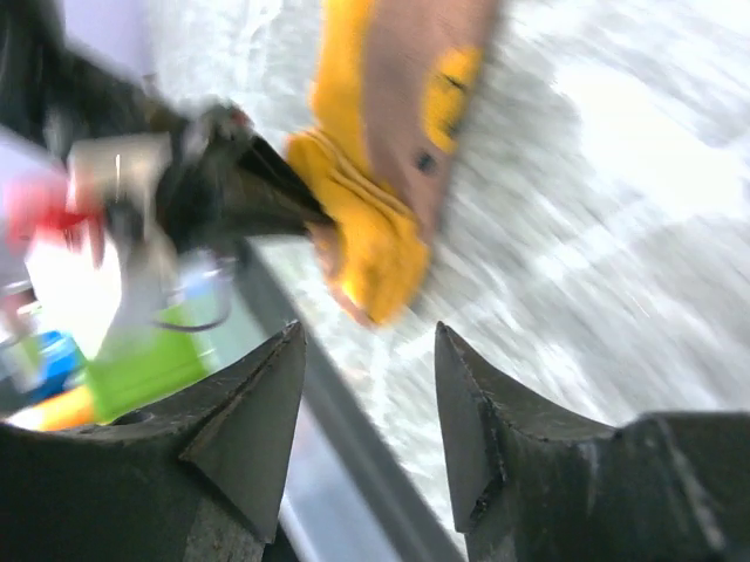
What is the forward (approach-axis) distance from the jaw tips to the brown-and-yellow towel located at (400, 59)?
Roughly 0.142 meters
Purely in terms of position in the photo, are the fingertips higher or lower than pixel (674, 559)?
Higher
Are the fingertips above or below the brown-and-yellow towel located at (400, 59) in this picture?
Below
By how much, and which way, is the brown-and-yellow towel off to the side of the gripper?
0.012 meters right
